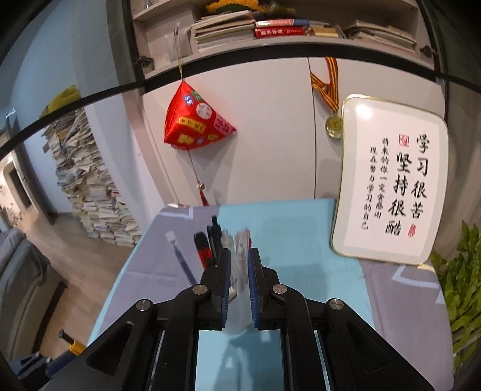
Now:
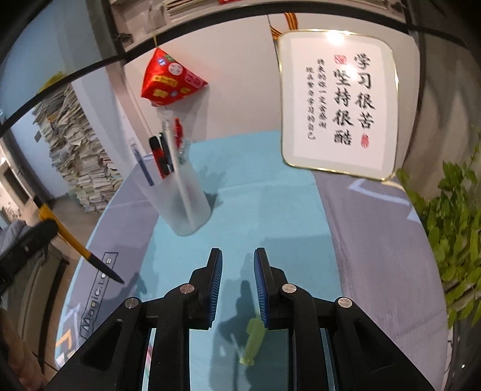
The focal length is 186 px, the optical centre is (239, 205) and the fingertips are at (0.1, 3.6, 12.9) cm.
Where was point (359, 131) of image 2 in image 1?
[409, 221]
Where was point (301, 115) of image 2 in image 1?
[358, 203]
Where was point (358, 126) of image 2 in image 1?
[409, 216]
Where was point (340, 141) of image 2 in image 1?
[391, 231]
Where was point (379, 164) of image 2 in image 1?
[419, 252]
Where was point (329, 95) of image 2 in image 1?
[389, 182]
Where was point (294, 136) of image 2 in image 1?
[348, 224]
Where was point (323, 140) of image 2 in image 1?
[375, 230]
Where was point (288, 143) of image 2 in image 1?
[340, 232]
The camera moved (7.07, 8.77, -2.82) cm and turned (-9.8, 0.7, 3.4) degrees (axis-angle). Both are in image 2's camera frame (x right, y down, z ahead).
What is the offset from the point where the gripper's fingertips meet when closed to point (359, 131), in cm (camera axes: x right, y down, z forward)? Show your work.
Match in image 1: (409, 221)
Lens distortion: too large to triangulate
Estimated depth ~ 21.8 cm
Right of the camera ~ 18.1 cm
Down from the camera ~ -11.0 cm
Offset = (right, down, depth) - fingertips = (18.1, -11.0, 21.8) - (0.1, 3.6, 12.9) = (18.0, -14.6, 8.9) cm
Would the fingertips close on that exact spot? no
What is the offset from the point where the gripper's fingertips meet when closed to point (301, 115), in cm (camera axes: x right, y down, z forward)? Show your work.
Match in image 1: (358, 203)
Lens distortion: too large to triangulate
Estimated depth ~ 25.2 cm
Right of the camera ~ 9.6 cm
Down from the camera ~ -13.9 cm
Offset = (right, down, depth) - fingertips = (9.6, -13.9, 25.2) - (0.1, 3.6, 12.9) = (9.5, -17.5, 12.3) cm
Would the fingertips close on that exact spot? no
